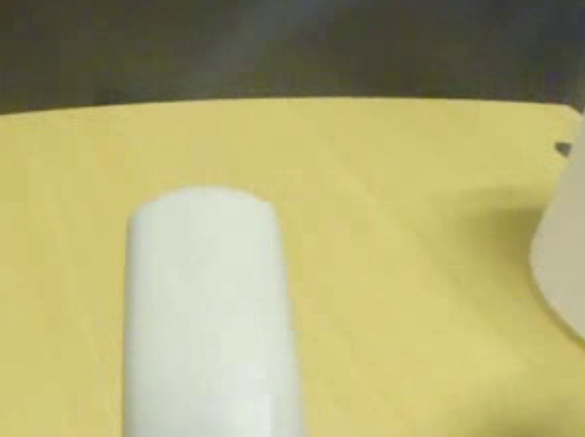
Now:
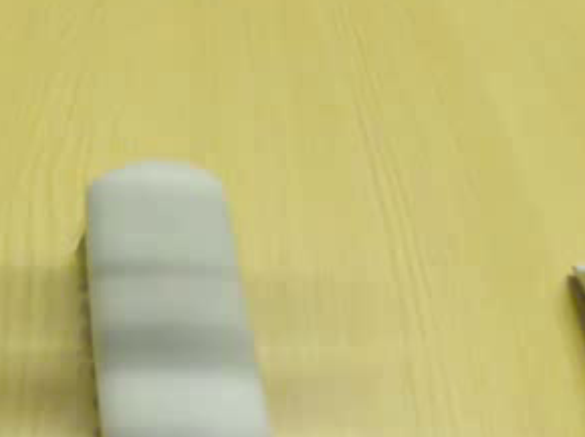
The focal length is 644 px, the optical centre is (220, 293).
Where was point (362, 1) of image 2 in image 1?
[113, 268]
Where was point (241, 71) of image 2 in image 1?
[18, 370]
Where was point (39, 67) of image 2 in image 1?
out of view
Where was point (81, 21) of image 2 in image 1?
out of view
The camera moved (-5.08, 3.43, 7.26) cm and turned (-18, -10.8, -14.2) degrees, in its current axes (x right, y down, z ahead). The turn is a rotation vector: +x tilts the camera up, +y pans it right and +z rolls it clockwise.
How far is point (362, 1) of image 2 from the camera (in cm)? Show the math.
In image 1: (113, 268)
Lens distortion: too large to triangulate
Depth ≈ 32.9 cm
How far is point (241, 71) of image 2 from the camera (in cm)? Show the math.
In image 1: (18, 370)
Lens distortion: too large to triangulate
Depth ≈ 28.2 cm
